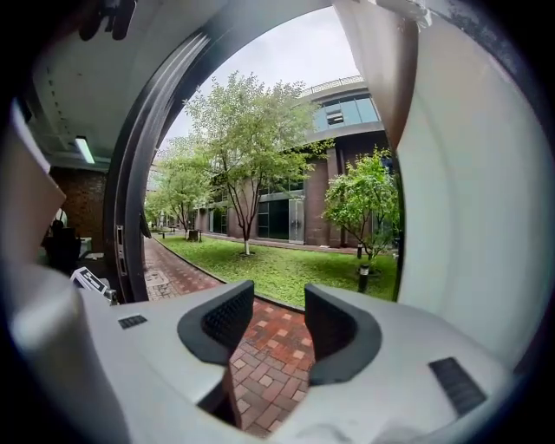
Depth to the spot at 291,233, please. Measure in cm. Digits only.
726
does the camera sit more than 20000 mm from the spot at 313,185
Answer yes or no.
No
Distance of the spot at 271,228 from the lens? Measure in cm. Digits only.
798
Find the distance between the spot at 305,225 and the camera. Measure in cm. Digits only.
678
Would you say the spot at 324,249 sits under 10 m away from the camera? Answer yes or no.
Yes
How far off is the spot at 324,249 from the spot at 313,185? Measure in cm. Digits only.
329
